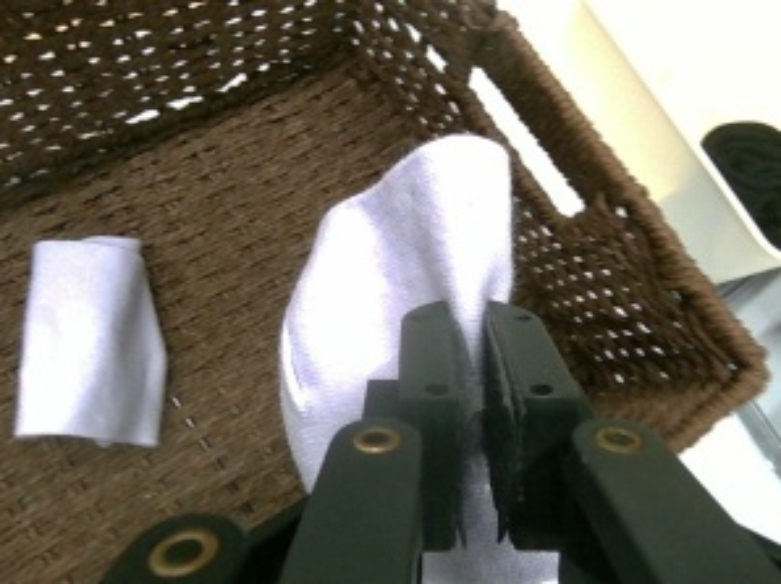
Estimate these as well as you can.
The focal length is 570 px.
The small white cloth at (93, 346): how long, in millimeters?
=> I'd put the small white cloth at (93, 346) at 84 mm.
Jaw opening for the small white cloth at (93, 346), in millimeters?
=> Just about 56 mm.
